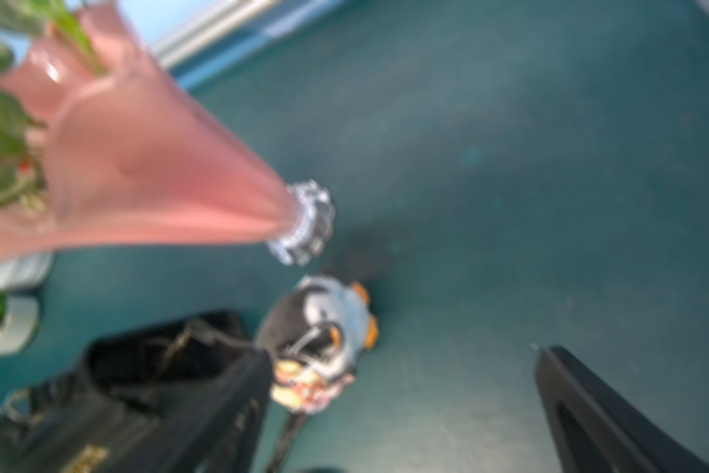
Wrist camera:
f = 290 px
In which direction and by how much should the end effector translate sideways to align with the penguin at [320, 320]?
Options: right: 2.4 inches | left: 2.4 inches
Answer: left: 2.4 inches
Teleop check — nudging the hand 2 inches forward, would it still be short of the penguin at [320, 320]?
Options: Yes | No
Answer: Yes
